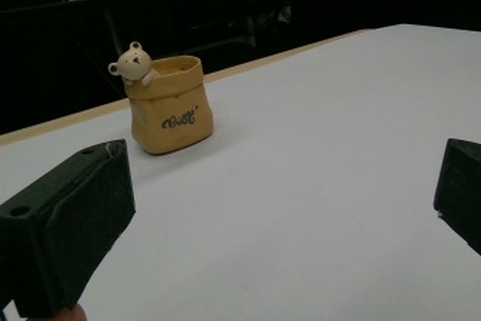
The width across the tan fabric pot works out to 70 millimetres.
